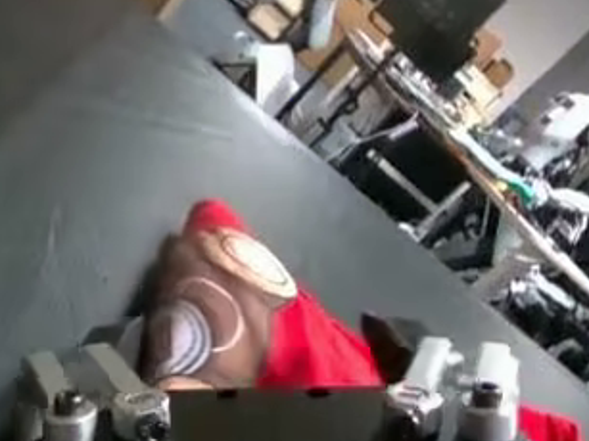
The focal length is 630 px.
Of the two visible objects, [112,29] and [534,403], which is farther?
[534,403]

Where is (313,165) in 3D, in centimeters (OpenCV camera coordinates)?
(1.6, -5.1, 58.5)

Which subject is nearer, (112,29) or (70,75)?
(70,75)

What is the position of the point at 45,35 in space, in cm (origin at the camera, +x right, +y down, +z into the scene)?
(-14.5, -10.8, 34.9)

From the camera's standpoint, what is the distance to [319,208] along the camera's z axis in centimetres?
50.5

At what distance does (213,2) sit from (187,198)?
17.795ft

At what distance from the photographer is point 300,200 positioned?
487mm

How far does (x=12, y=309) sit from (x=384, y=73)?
8.522 ft

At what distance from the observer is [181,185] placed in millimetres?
343

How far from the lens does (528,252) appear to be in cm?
183.7

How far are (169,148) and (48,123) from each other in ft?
0.309

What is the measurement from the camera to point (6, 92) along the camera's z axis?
10.78 inches

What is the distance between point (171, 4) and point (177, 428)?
35.33 inches

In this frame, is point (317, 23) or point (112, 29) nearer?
point (112, 29)

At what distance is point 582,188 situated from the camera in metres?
2.981

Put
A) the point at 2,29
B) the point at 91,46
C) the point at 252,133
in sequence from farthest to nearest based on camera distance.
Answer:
the point at 252,133 → the point at 91,46 → the point at 2,29

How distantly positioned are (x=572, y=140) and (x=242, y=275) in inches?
116.93

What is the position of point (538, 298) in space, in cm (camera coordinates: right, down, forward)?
(73.1, 23.1, 200.5)

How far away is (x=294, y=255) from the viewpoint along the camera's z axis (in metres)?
0.399

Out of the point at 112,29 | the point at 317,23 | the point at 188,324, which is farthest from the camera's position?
the point at 317,23

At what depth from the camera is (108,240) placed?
0.832 ft

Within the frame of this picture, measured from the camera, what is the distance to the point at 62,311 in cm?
20.4

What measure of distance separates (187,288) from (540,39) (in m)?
7.379
